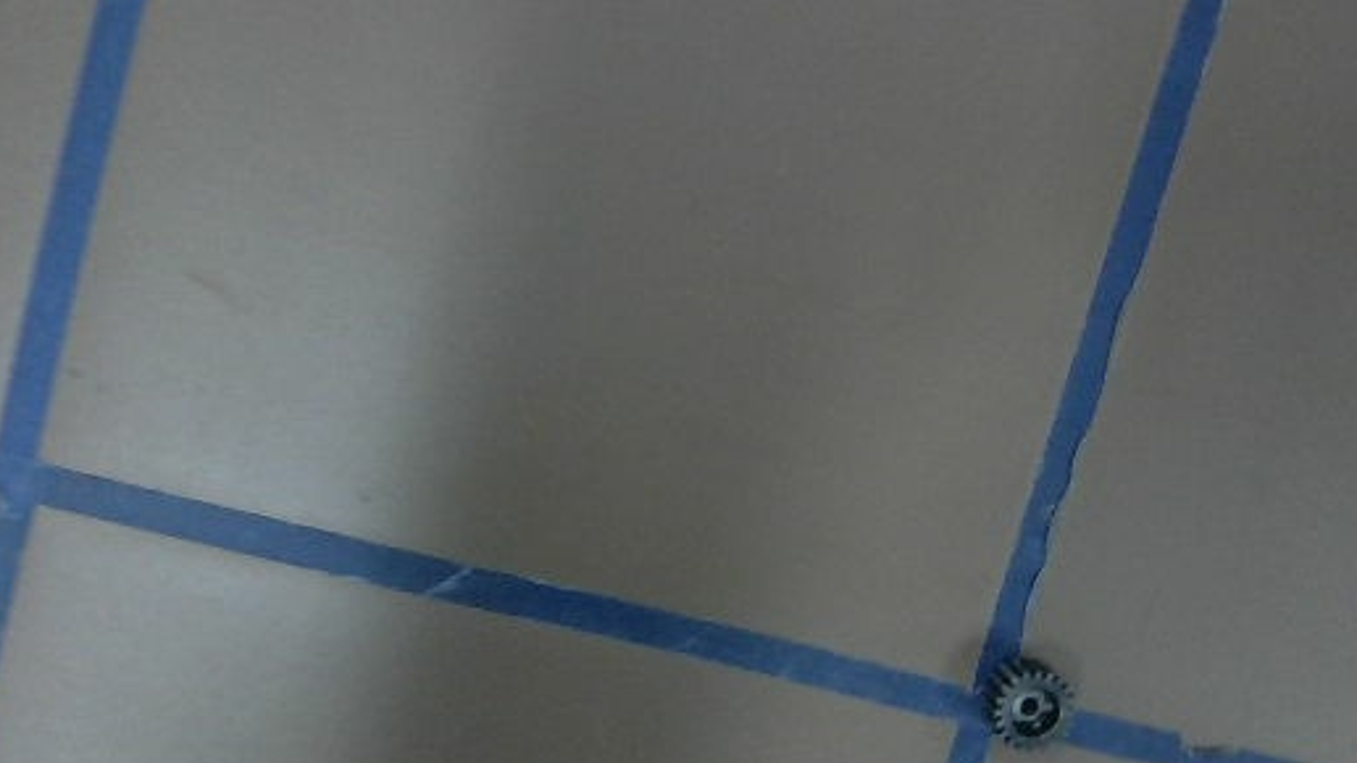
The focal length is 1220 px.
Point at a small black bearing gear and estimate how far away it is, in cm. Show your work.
Pixel: (1029, 698)
Endpoints: (1029, 659), (1029, 748)
Size in the image = 748 - 659 = 89 px
True size ~ 2.3 cm
Distance = focal length * true size / size in the image = 1220 * 2.3 / 89 = 31.5 cm
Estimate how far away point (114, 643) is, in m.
0.29
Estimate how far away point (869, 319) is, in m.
0.30
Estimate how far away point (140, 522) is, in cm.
29.0
